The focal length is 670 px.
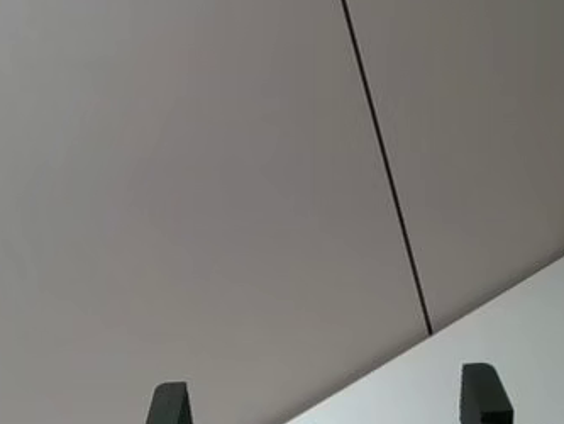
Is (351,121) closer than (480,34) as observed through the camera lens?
Yes

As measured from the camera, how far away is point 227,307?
1.718ft

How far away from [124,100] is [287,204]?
0.15 metres

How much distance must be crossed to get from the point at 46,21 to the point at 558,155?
18.90 inches

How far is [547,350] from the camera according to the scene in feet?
1.77

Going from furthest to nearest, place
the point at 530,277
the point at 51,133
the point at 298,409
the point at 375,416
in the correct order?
the point at 530,277 → the point at 298,409 → the point at 375,416 → the point at 51,133

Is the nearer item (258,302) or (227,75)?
(227,75)

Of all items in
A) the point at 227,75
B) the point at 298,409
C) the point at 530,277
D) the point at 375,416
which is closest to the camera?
the point at 227,75

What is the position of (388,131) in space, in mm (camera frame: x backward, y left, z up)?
(-556, -89, 68)

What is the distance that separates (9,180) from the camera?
43.6 cm

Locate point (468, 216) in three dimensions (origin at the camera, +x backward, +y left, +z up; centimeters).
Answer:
(-61.1, -17.1, -0.4)

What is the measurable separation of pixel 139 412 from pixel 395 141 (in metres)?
0.29

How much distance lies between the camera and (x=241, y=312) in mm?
529

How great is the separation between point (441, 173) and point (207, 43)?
0.792 ft

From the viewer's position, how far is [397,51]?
544 millimetres

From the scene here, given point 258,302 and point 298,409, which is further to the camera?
point 298,409

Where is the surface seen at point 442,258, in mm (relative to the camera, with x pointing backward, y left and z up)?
(-608, -146, -42)

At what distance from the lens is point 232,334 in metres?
0.53

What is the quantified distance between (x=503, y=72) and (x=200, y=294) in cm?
33.4

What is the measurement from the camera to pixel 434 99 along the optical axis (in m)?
0.57

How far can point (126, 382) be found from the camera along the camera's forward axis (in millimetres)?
499

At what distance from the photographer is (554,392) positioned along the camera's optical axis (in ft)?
1.63

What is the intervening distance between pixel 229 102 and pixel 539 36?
311 millimetres
